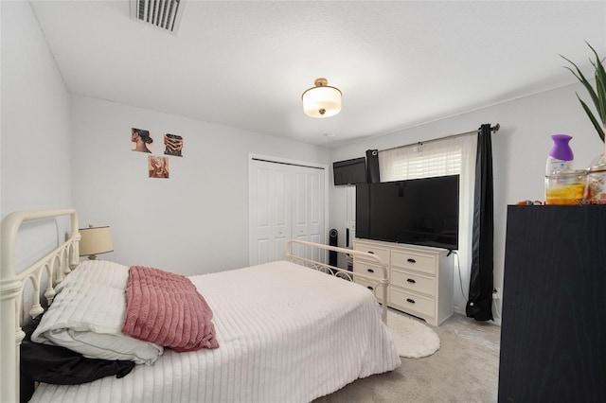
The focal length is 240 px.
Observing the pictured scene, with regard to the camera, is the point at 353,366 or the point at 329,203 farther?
the point at 329,203

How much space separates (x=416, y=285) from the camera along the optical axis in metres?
2.71

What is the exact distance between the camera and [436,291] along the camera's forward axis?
2.54m

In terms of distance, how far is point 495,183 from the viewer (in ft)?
8.41

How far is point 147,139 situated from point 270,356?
2.59 m

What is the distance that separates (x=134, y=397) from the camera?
2.84 feet

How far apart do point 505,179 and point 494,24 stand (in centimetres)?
171

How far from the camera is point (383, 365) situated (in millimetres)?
1691

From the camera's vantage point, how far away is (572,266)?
752 mm

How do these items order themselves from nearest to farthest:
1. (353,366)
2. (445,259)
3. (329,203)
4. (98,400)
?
(98,400) < (353,366) < (445,259) < (329,203)

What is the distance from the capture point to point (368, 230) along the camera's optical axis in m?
3.34

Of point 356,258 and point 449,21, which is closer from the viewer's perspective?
point 449,21

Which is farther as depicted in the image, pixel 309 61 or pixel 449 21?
pixel 309 61

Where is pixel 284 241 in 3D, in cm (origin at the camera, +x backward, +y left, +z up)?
(-380, 30, -65)

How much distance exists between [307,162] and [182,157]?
1977 mm

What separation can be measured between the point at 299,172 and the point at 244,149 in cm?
104

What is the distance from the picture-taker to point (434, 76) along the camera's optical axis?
1958 mm

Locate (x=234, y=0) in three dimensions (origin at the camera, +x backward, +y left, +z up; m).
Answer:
(-1.24, 0.36, 1.05)

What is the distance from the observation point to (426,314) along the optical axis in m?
2.61

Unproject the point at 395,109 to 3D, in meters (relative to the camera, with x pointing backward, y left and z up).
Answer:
(-2.65, -1.04, 1.04)

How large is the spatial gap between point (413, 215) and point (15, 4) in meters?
3.38

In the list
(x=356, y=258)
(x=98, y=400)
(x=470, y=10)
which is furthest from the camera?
(x=356, y=258)

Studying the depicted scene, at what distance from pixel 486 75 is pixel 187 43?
232 cm
